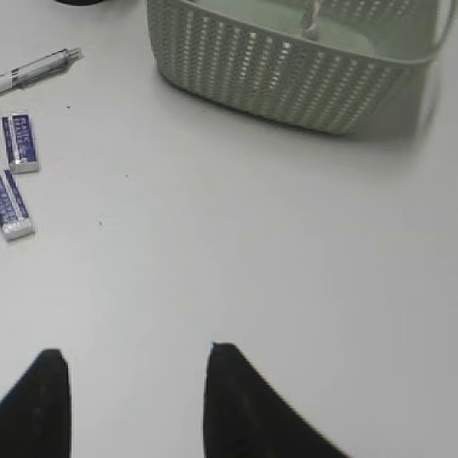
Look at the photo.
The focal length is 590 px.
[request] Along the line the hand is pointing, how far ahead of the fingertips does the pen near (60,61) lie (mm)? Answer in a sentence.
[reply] The forward offset of the pen near (60,61) from the gripper's fingertips along the tool axis is 391 mm.
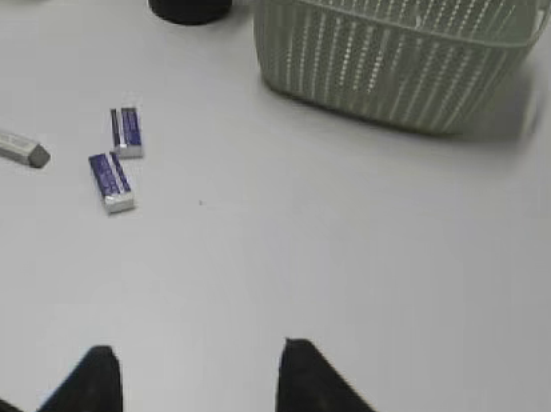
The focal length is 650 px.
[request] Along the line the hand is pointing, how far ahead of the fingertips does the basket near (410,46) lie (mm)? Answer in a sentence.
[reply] The forward offset of the basket near (410,46) from the gripper's fingertips along the tool axis is 361 mm.
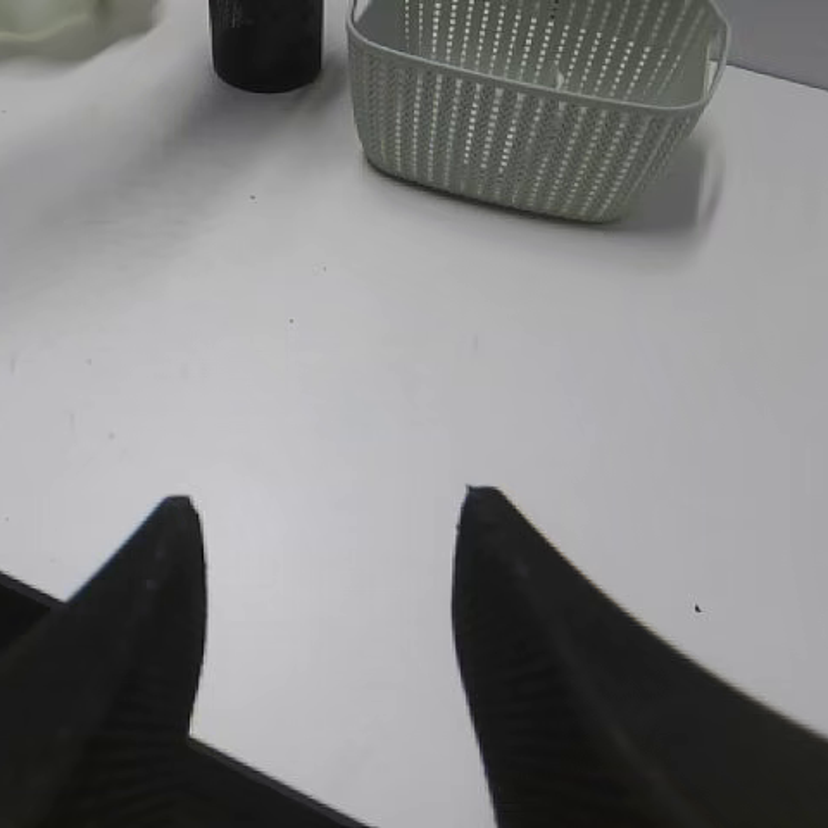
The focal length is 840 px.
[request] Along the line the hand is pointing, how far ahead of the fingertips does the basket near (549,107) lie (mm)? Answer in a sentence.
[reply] The forward offset of the basket near (549,107) from the gripper's fingertips along the tool axis is 365 mm.
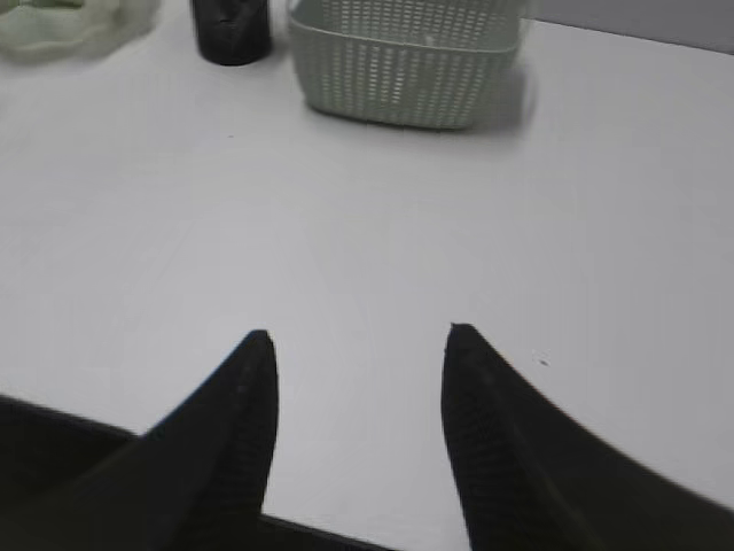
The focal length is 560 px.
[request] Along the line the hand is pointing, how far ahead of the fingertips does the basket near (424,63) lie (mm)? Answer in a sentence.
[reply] The forward offset of the basket near (424,63) from the gripper's fingertips along the tool axis is 382 mm.
